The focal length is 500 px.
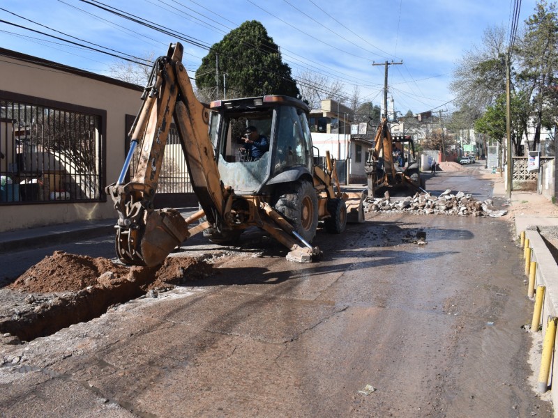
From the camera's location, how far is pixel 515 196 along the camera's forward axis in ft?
76.1

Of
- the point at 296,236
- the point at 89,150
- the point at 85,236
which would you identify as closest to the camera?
the point at 296,236

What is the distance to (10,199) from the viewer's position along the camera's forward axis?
11.6 meters

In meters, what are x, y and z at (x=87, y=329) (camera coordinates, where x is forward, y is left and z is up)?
(4.88, 1.86, -1.17)

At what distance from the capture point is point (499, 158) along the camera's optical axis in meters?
52.8

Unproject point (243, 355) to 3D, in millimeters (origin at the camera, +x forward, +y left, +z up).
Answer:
(4328, 309, -1264)

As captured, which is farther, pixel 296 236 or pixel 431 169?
pixel 431 169

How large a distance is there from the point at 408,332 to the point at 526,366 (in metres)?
1.09

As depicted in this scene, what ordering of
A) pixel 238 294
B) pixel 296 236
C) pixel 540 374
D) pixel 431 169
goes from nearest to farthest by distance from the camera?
pixel 540 374, pixel 238 294, pixel 296 236, pixel 431 169

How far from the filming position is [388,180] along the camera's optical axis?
22266 mm

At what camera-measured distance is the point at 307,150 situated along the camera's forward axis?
961cm

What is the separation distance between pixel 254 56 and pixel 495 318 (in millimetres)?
30118

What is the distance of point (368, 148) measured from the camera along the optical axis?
144 feet

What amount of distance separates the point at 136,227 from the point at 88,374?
7.00 feet

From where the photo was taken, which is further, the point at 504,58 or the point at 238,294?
the point at 504,58

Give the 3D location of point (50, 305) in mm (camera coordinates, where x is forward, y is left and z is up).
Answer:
(5555, 2524, -1068)

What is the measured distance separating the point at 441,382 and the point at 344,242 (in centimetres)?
662

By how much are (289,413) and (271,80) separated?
31.0 metres

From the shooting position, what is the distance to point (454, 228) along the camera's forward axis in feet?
42.7

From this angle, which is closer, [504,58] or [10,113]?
[10,113]

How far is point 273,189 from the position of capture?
8.67m

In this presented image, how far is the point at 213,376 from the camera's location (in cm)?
392

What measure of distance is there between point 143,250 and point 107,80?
9.85 m
